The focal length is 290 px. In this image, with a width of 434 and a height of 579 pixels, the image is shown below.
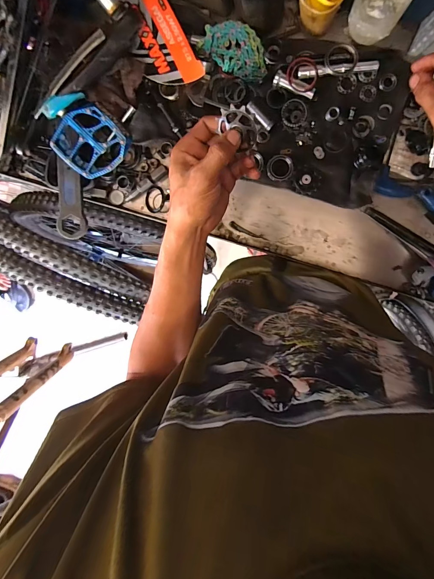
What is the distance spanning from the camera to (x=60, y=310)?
179.5 centimetres

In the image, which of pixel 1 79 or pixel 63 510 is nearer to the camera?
pixel 63 510

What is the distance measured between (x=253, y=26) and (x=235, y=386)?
1.689 feet

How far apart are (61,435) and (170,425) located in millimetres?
167

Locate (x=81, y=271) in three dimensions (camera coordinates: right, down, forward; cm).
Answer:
(-34.7, -6.3, 80.6)

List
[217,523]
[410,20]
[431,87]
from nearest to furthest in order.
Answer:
[217,523] → [431,87] → [410,20]

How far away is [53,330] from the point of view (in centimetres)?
185.4

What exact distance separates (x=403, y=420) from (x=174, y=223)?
0.266 metres

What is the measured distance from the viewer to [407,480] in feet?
0.578

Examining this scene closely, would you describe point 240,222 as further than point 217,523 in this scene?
Yes

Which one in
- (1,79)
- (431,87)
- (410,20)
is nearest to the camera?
(431,87)

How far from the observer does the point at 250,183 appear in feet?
1.626

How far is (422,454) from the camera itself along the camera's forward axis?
18.6cm

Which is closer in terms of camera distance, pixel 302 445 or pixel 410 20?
pixel 302 445

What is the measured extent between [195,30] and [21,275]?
712 mm

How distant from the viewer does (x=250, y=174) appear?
1.032ft

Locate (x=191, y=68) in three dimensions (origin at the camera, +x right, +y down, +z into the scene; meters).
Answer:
(-0.039, -0.359, 0.426)

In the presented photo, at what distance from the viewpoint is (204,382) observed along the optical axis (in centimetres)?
27.4

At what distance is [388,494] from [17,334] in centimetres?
202.7

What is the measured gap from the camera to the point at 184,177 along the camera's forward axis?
0.978 feet

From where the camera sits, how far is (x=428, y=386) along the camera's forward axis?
239 mm

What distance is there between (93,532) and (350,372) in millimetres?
207

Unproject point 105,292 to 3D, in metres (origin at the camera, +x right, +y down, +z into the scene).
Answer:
(-0.295, -0.008, 0.843)
